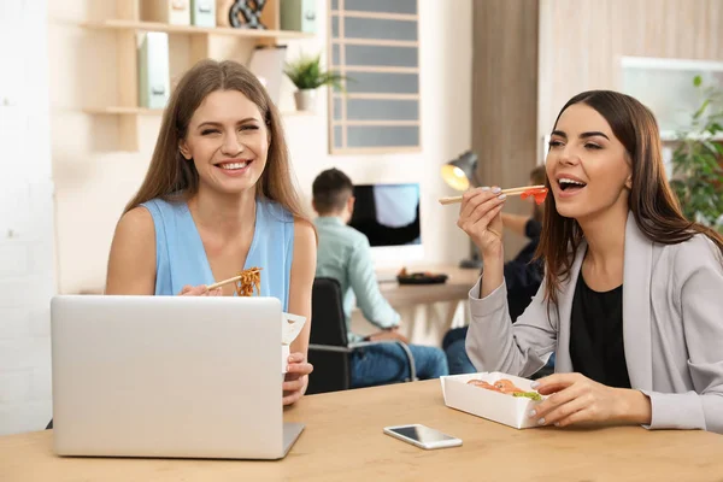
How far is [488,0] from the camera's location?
4891mm

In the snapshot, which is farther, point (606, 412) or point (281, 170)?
point (281, 170)

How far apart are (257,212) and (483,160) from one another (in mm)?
2875

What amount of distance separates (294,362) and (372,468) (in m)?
0.50

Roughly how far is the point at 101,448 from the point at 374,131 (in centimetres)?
341

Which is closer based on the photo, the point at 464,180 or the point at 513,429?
the point at 513,429

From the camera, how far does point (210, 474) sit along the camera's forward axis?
144cm

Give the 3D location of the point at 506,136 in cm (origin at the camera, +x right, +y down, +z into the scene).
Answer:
(71, -51, 483)

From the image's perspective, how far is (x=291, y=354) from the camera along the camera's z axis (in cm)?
192

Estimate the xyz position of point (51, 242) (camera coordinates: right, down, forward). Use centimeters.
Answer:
(-103, 1, 328)

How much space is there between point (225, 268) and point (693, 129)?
146 inches

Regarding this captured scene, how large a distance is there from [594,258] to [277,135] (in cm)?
77

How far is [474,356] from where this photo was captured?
206 centimetres

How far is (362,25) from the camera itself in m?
4.70

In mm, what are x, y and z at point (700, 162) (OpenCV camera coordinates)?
(1704, -396, 4957)

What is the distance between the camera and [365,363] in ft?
11.5

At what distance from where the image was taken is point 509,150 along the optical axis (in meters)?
4.83

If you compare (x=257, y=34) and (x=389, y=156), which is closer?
(x=257, y=34)

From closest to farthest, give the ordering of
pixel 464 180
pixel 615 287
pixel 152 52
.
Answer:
pixel 615 287 < pixel 152 52 < pixel 464 180

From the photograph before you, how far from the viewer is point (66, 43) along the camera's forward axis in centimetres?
387

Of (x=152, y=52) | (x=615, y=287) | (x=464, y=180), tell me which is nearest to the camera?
(x=615, y=287)

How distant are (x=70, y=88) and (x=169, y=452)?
8.87 feet

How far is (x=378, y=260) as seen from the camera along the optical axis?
4660 mm
